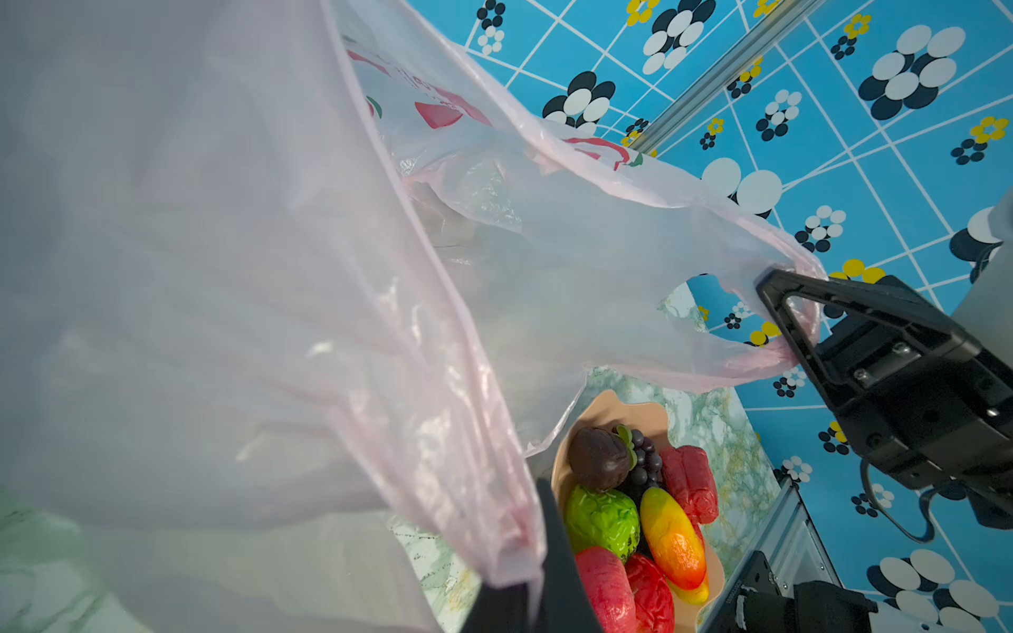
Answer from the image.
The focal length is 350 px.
Give a pixel on any fruits, and its distance along the optical axis in centimetres. If something is missing from the image, reply "not visible".
Answer:
[674, 539], 33 cm
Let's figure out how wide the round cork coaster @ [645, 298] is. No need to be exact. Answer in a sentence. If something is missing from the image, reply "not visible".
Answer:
not visible
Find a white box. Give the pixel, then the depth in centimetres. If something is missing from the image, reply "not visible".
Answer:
not visible
